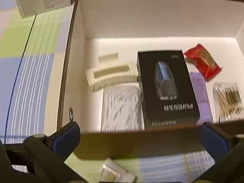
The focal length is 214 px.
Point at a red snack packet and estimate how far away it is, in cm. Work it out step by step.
Location: (202, 61)
Edge pixels: (190, 48), (215, 76)
Size in pixels = sqrt((215 - 190)**2 + (76 - 48)**2) = 38 px
Physical size ~ 7.0 cm
Distance = focal length * physical size / size in pixels = 214 * 7.0 / 38 = 39.4 cm
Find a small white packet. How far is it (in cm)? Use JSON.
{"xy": [116, 172], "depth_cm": 25.7}
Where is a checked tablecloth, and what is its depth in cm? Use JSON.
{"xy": [12, 74], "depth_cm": 35.5}
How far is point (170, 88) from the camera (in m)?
0.312
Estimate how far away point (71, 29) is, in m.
0.281
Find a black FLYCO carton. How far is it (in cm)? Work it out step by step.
Location: (166, 88)
Edge pixels: (140, 90), (191, 85)
Size in pixels = sqrt((191 - 140)**2 + (90 - 85)**2) = 51 px
Physical size ~ 7.9 cm
Distance = focal length * physical size / size in pixels = 214 * 7.9 / 51 = 33.1 cm
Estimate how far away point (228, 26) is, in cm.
42.1
